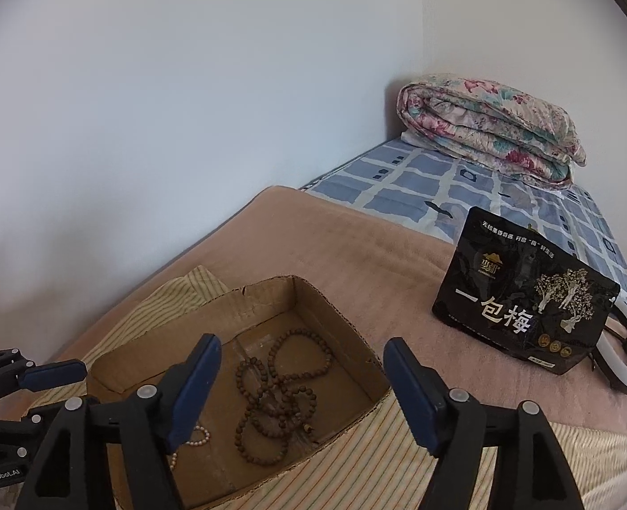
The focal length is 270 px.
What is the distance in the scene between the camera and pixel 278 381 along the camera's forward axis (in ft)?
0.833

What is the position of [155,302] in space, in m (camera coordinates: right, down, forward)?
(-0.227, 0.068, 0.343)

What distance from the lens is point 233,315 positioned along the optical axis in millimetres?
286

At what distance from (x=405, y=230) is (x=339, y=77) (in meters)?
0.465

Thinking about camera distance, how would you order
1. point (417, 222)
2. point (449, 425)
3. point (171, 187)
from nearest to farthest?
1. point (449, 425)
2. point (171, 187)
3. point (417, 222)

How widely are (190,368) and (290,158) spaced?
1.880 ft

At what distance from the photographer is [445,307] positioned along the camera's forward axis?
1.034 ft

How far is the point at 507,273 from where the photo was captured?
0.254 meters

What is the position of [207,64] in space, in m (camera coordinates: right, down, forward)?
(-0.162, -0.304, 0.334)

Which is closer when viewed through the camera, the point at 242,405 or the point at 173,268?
the point at 242,405

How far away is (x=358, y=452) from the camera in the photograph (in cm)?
20.6

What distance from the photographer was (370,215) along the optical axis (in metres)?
0.505

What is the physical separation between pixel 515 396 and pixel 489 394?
0.042m

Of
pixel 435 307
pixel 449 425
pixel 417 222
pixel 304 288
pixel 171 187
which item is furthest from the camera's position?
pixel 417 222

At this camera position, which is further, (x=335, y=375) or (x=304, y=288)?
(x=304, y=288)

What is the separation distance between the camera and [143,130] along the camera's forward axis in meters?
0.303

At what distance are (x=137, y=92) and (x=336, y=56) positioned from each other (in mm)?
515

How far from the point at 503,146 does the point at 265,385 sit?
3.339 ft

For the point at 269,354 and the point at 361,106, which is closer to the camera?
the point at 269,354

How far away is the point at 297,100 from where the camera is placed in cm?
53.8

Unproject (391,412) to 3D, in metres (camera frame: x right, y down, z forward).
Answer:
(0.081, 0.157, 0.237)

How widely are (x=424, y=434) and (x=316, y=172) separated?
2.280 feet

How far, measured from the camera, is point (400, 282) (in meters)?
0.380
